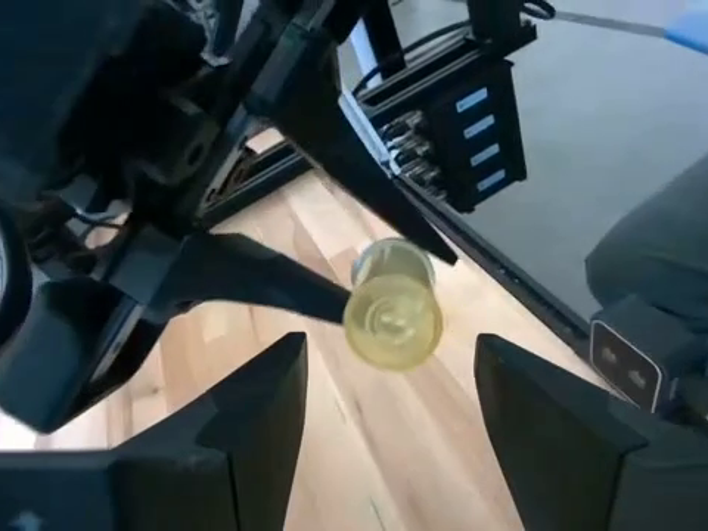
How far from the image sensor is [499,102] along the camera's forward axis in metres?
0.611

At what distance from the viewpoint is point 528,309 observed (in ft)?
1.066

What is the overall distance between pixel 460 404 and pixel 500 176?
455 millimetres

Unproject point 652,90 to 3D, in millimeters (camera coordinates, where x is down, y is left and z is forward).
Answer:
(-640, -1093, 1750)

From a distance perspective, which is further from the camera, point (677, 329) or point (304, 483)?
point (304, 483)

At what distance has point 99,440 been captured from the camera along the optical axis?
0.388 meters

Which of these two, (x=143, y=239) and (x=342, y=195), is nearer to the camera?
(x=143, y=239)

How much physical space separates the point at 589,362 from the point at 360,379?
14.7 centimetres

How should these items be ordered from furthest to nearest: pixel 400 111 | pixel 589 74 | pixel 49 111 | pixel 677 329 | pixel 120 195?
1. pixel 589 74
2. pixel 400 111
3. pixel 677 329
4. pixel 120 195
5. pixel 49 111

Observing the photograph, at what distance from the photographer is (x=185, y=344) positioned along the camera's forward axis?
1.425ft

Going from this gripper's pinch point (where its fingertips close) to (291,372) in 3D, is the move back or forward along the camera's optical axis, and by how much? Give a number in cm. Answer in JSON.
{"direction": "back", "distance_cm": 2.4}

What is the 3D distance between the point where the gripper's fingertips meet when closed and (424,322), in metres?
0.026

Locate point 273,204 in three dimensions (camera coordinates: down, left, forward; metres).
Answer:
(-0.071, 0.093, 0.553)

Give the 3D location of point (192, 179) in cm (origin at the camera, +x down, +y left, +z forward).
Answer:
(-2.7, 5.0, 14.6)

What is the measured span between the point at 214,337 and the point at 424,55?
45.8cm

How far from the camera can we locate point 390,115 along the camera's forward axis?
0.580 metres

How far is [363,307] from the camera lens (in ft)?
0.448

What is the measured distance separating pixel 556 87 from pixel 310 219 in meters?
1.883

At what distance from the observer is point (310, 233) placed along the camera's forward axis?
48.5 cm

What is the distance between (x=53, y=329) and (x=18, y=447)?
0.381 m

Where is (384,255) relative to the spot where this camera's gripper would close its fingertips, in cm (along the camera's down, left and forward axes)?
(-2.3, 0.0, 3.9)

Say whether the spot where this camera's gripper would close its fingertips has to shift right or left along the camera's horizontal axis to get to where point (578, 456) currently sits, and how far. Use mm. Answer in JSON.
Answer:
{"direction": "right", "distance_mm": 22}

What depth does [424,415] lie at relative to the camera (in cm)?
29.8

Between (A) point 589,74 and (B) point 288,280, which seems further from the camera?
(A) point 589,74

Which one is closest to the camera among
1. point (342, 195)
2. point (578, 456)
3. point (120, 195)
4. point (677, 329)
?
point (578, 456)

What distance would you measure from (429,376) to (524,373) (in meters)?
0.241

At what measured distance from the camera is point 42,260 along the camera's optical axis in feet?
1.760
